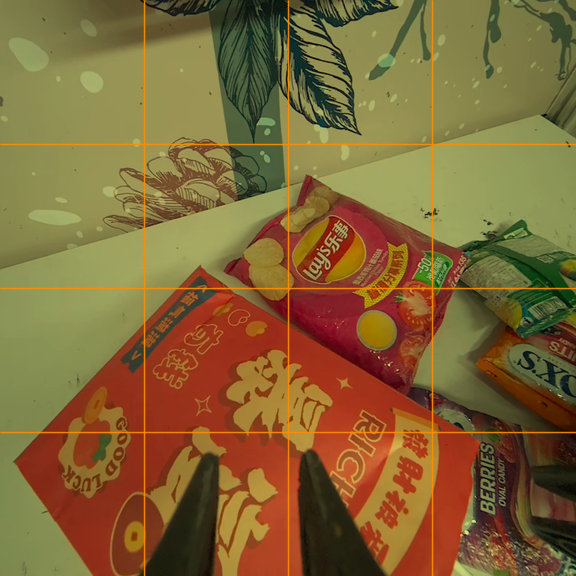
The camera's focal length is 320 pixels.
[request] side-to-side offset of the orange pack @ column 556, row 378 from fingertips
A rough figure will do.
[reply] Right: 31 cm
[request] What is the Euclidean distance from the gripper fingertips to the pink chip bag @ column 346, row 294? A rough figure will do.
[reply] ~29 cm
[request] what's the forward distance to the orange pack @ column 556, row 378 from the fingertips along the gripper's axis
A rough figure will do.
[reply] ~19 cm
